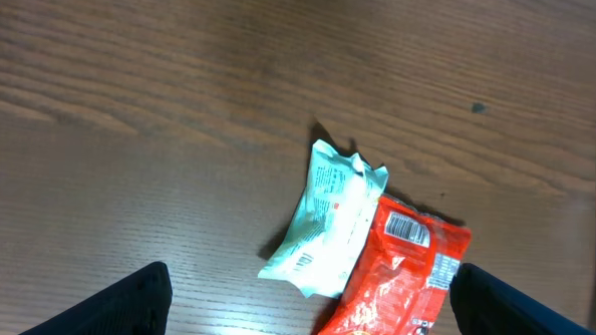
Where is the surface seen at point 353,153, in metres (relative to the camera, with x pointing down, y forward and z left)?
(-0.013, 0.307, -0.053)

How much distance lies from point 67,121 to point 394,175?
0.28 m

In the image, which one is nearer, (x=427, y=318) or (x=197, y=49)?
(x=197, y=49)

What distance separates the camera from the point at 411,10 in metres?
0.31

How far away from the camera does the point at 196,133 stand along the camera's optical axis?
28.0 cm

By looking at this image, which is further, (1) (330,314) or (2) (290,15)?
(1) (330,314)

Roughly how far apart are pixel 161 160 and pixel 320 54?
0.17 meters

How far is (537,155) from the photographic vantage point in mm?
346

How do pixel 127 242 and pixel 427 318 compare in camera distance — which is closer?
pixel 127 242

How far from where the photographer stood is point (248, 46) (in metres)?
0.28

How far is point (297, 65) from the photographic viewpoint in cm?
29.2

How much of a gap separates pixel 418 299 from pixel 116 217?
27.0 centimetres

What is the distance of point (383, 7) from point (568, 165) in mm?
274

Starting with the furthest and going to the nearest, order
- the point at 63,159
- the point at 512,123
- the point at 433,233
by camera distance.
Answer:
1. the point at 512,123
2. the point at 433,233
3. the point at 63,159

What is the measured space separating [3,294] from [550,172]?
52.7cm

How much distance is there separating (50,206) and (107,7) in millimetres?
164

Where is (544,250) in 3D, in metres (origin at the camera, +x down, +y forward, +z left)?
(0.093, 0.355, -0.277)

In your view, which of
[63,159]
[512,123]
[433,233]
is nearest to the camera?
[63,159]

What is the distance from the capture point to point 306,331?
309 mm

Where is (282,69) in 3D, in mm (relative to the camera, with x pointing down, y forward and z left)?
(-87, 290, 14)

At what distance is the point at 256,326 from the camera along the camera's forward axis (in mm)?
299

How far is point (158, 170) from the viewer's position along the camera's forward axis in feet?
0.91

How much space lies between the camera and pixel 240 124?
28.6 cm
